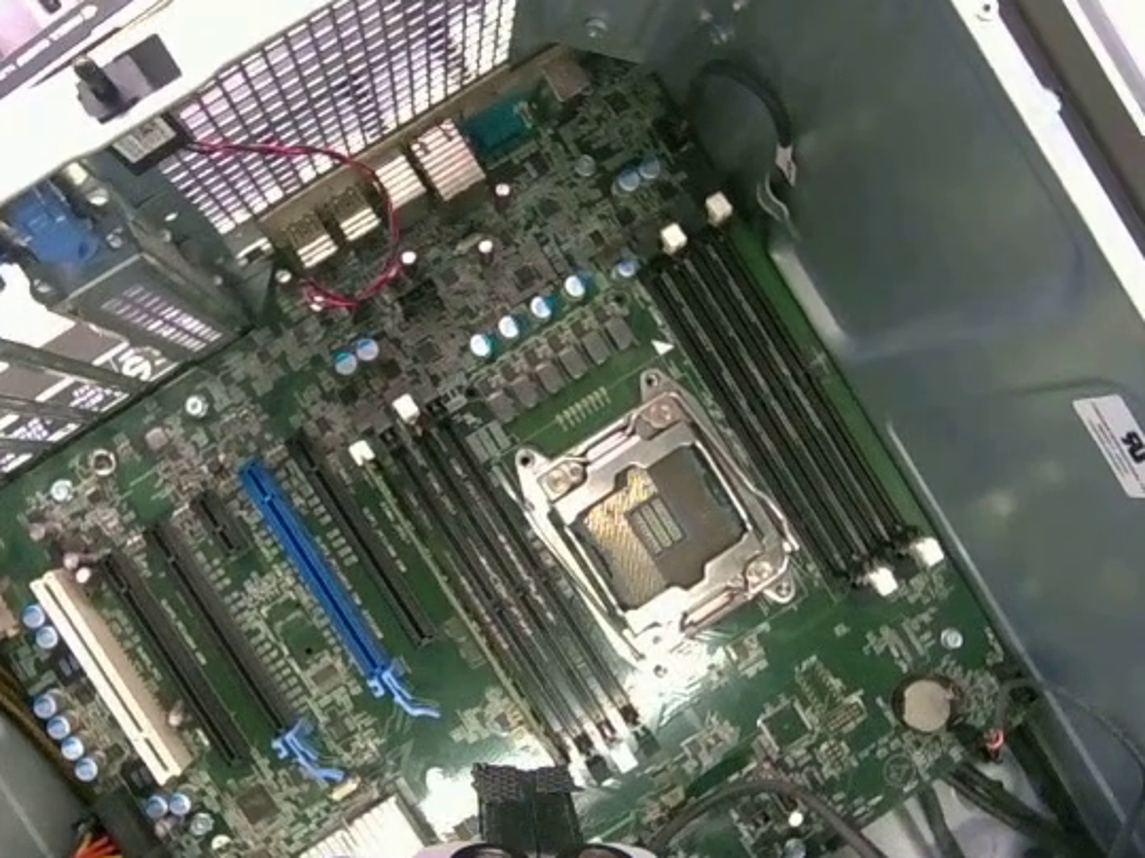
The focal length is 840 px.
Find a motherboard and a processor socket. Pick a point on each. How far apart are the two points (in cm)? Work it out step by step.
Motherboard: pixel (562, 505), depth ≈ 31.2 cm
Processor socket: pixel (666, 537), depth ≈ 31.9 cm
Difference in the image plane ≈ 4.2 cm
Depth difference = 31.9 - 31.2 = 0.7 cm
Total distance = sqrt(difference in the image plane^2 + depth difference^2) = sqrt(4.2^2 + 0.7^2) = 4.3 cm
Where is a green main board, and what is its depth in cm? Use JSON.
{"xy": [779, 691], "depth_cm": 32.2}
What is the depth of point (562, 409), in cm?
31.8
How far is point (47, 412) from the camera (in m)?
0.271
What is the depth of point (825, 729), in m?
0.322
